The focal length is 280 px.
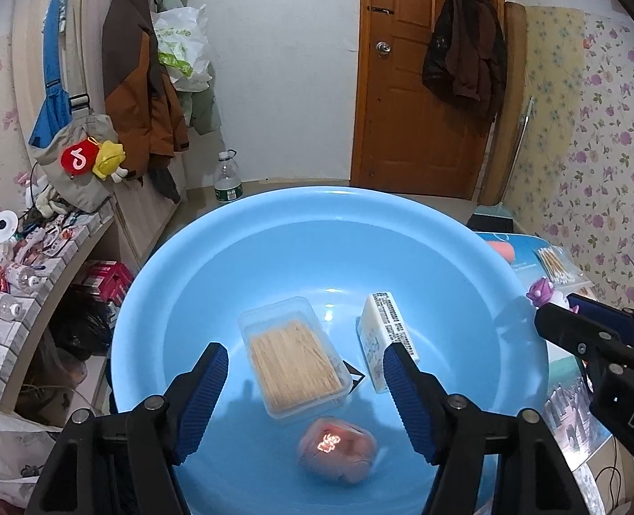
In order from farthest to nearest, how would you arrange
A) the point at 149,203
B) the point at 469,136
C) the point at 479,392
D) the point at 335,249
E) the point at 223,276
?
1. the point at 469,136
2. the point at 149,203
3. the point at 335,249
4. the point at 223,276
5. the point at 479,392

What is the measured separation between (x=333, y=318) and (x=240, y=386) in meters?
0.100

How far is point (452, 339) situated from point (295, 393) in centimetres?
12.8

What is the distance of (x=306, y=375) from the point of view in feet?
0.609

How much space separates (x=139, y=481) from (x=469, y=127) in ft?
6.130

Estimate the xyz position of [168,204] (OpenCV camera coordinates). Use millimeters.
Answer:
(-737, -278, 1219)

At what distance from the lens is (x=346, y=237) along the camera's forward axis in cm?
24.7

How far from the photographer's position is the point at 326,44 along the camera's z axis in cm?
107.8

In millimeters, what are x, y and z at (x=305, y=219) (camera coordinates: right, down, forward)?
(-10, -34, 241)

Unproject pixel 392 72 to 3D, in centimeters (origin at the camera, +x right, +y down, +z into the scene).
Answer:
(40.8, -99.0, 118.2)

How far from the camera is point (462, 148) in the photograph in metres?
1.470

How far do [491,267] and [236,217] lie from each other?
200 millimetres

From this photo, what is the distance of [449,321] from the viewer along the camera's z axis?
0.200 meters

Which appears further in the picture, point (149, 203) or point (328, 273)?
point (149, 203)

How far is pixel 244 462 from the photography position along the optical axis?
0.411 feet

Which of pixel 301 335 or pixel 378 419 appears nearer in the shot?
pixel 378 419

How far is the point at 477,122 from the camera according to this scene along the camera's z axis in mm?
1344

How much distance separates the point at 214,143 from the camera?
1.373 metres

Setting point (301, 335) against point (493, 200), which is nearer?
point (301, 335)

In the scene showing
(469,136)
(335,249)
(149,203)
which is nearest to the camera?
(335,249)

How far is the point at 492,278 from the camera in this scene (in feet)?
0.553

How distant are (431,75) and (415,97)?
0.172 metres

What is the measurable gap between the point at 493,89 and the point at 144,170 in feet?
5.528
